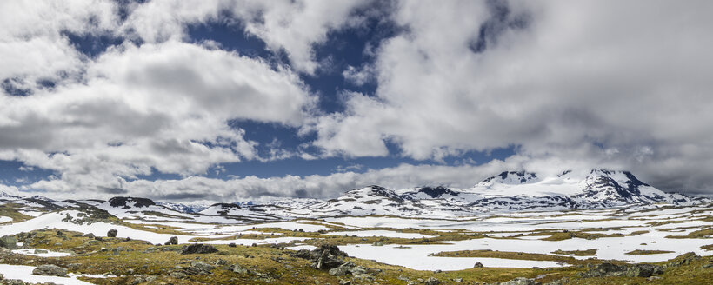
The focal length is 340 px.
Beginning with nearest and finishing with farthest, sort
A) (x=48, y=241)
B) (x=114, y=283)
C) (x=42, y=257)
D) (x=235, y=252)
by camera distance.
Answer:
1. (x=114, y=283)
2. (x=42, y=257)
3. (x=235, y=252)
4. (x=48, y=241)

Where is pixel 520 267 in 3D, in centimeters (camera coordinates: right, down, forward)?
(3023, 2301, 6194)

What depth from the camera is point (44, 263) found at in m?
31.8

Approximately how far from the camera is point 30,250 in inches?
1922

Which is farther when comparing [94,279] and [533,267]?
[533,267]

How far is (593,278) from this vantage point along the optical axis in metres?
36.3

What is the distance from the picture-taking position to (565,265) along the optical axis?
62719mm

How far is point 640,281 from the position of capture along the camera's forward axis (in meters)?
31.4

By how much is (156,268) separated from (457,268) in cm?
4794

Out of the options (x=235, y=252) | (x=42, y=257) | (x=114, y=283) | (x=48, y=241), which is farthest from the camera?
(x=48, y=241)

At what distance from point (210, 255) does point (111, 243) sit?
40784 millimetres

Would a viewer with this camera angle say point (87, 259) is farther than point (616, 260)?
No

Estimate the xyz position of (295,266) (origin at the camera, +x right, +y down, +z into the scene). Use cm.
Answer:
(-778, 1572, 4259)

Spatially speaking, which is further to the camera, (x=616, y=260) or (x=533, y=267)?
(x=616, y=260)

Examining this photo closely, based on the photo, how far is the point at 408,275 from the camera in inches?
1768

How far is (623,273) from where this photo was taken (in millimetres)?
36344

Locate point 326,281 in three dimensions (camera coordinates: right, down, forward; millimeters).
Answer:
(-3263, 15182, 36531)

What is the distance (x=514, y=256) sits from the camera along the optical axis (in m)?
77.2

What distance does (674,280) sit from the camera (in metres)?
30.0

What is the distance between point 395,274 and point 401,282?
622 cm

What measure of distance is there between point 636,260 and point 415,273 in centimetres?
5569

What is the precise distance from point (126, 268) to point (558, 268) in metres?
61.6

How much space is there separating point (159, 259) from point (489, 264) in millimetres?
56441
